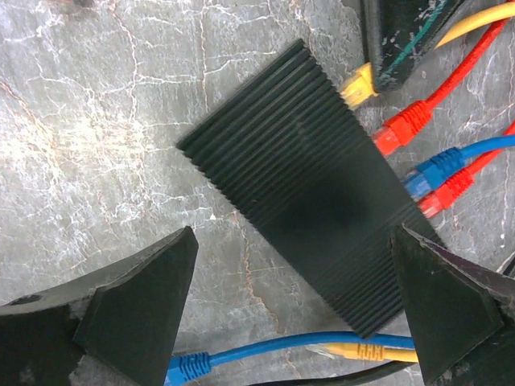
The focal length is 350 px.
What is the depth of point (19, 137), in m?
0.15
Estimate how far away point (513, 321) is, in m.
0.07
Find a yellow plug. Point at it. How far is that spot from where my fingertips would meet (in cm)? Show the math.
Where the fingertips would meet: at (292, 233), depth ~ 15.0 cm
Yellow plug: at (358, 88), depth ~ 15.5 cm
Ahead = object depth - fingertip depth = 15.5 - 15.0 = 0.5 cm
Right of the fingertips ~ 2.9 cm
Down from the fingertips ~ -6.4 cm
Straight-line distance = sqrt(ahead**2 + right**2 + down**2) = sqrt(0.5**2 + 2.9**2 + (-6.4)**2) = 7.0 cm
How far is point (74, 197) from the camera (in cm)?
16.2
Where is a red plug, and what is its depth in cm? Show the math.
Pixel: (441, 199)
Edges: (422, 212), (472, 175)
Size in pixels = sqrt((472 - 422)**2 + (212 - 175)**2) = 62 px
Physical size ~ 3.3 cm
Depth = focal length * physical size / size in pixels = 350 * 3.3 / 62 = 18.6 cm
